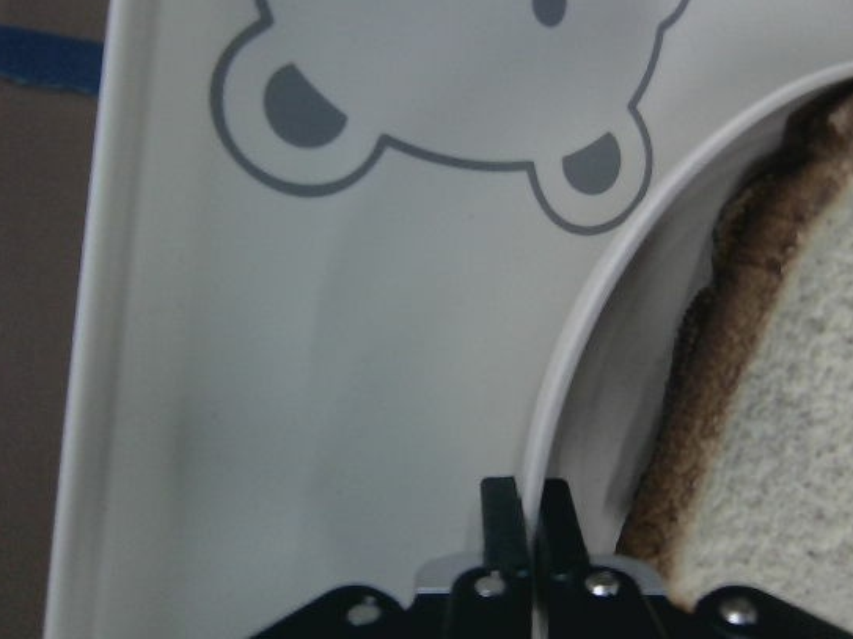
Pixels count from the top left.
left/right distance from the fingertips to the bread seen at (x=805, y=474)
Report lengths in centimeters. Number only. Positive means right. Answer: 6.3
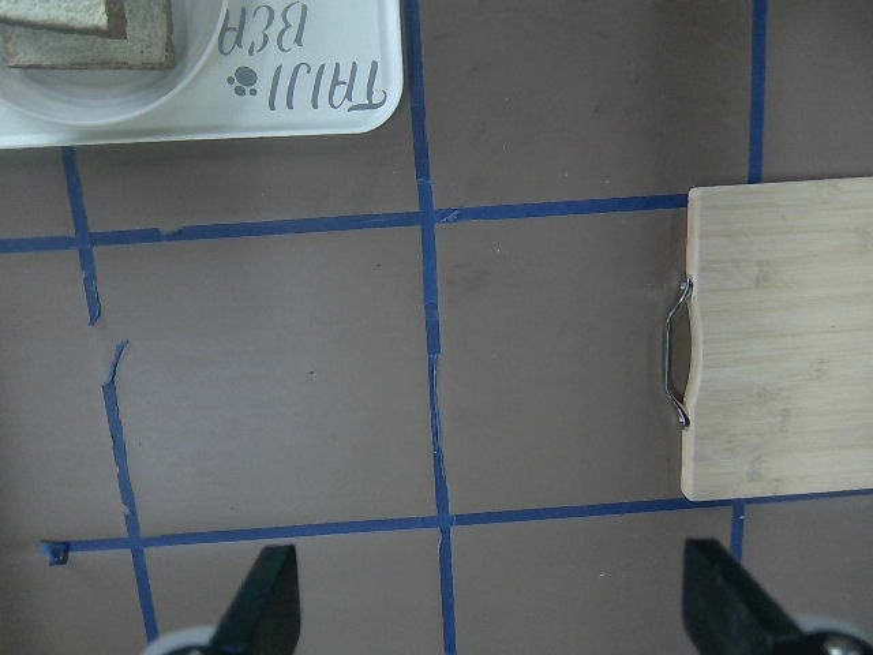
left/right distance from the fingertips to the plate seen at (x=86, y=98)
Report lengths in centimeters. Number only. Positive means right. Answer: -25.3
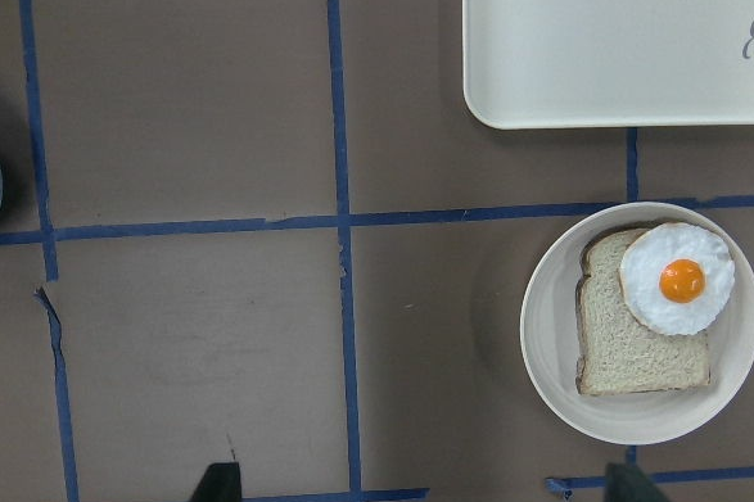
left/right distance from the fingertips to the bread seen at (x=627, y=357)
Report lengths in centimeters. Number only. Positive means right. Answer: 19.4
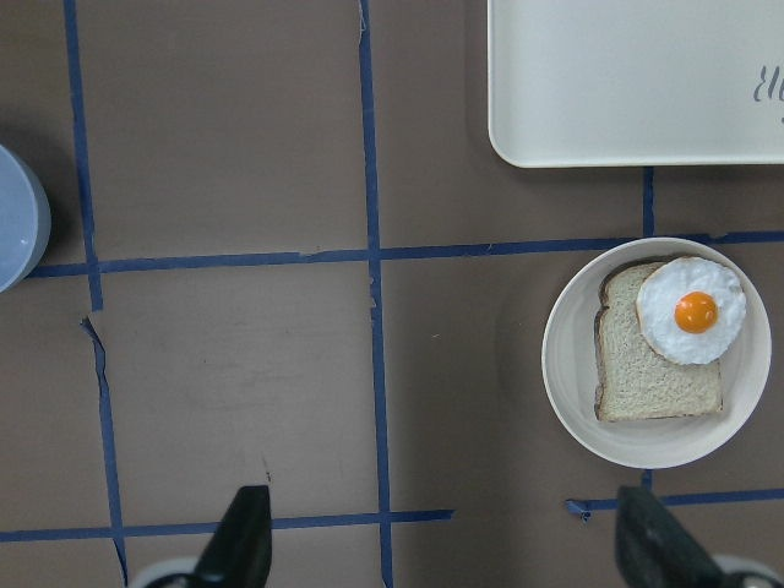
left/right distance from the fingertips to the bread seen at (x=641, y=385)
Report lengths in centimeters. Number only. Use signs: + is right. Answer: 19.7
